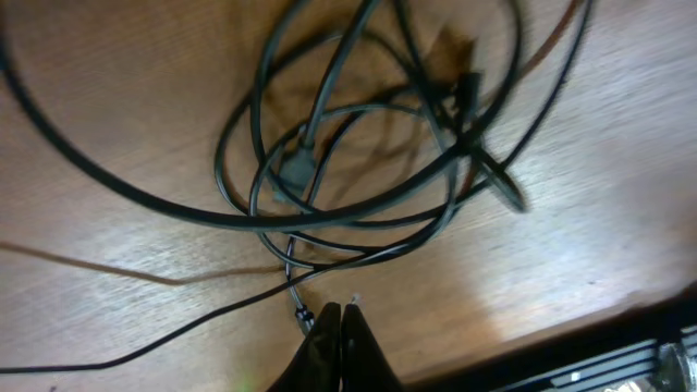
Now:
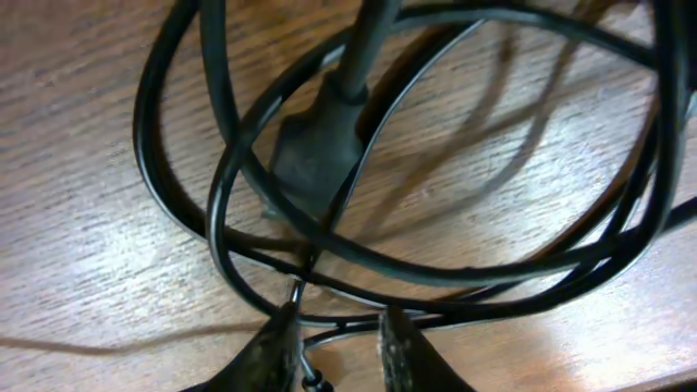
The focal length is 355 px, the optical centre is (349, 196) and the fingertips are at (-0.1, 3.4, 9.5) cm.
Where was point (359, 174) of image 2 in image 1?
[322, 177]
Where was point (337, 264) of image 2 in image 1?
[314, 227]
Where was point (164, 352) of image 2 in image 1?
[212, 286]
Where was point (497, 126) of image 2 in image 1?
[391, 154]
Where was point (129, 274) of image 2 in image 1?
[198, 235]
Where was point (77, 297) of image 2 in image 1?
[169, 248]
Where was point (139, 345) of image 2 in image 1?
[199, 280]
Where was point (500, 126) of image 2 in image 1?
[393, 154]
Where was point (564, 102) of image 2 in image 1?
[423, 142]
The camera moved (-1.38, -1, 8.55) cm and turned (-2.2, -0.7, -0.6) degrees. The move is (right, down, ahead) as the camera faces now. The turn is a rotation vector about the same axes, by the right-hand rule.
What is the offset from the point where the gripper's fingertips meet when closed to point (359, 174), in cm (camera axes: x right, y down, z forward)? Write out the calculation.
In image 1: (322, 177)
Lens distortion: small
With the camera's turn undone = (322, 177) rotated by (2.2, 0.7, 0.6) degrees = (327, 163)
Shift in x = 327 − 359 = -32 px
Pixels from centre = 327 − 349 = -22 px
Depth = (focal length × move right − pixels from centre × move ahead) / shift = (355 × (-1.38) − (-22) × 8.55) / (-32) = (-489.9 − (-188.1)) / (-32) = -301.8 / (-32) = 9.4 cm
Right of the camera = (x − centre x) × depth / focal length = (359 − 349) × 9.4 / 355 = 0.3 cm
Down from the camera = (y − centre y) × depth / focal length = (174 − 196) × 9.4 / 355 = -0.6 cm
From the fingertips = (right, down, depth) − fingertips = (0.3, -0.6, 9.4) − (-0.1, 3.4, 9.5) = (0.4, -4.0, -0.1) cm
If I closed now, would that point be between the fingertips? no
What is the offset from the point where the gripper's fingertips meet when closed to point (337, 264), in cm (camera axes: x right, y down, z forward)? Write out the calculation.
In image 1: (314, 227)
Lens distortion: small
With the camera's turn undone = (314, 227) rotated by (2.2, 0.7, 0.6) degrees = (318, 213)
Shift in y = 213 − 264 = -51 px
Pixels from centre = 213 − 196 = 17 px
Depth = (focal length × move down − pixels from centre × move ahead) / shift = (355 × (-1) − 17 × 8.55) / (-51) = (-355 − 145.35) / (-51) = -500.35 / (-51) = 9.8 cm
Right of the camera = (x − centre x) × depth / focal length = (337 − 349) × 9.8 / 355 = -0.3 cm
Down from the camera = (y − centre y) × depth / focal length = (264 − 196) × 9.8 / 355 = 1.9 cm
From the fingertips = (right, down, depth) − fingertips = (-0.3, 1.9, 9.8) − (-0.1, 3.4, 9.5) = (-0.2, -1.5, 0.3) cm
If I closed now, would that point be between the fingertips? maybe
